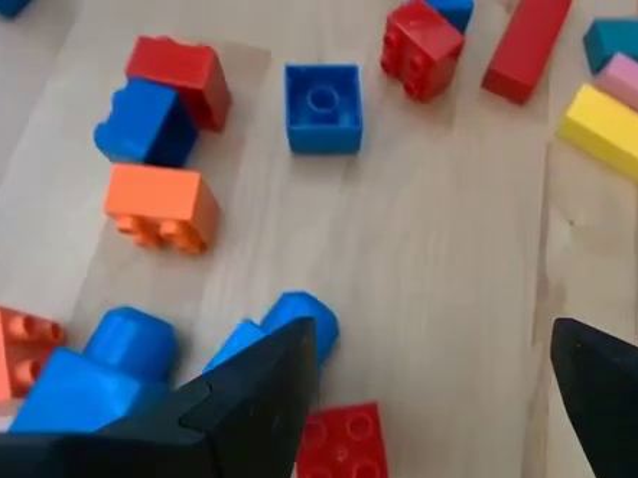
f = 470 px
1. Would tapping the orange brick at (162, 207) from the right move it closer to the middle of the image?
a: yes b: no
b: no
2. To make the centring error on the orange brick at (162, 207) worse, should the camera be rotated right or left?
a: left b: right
b: right
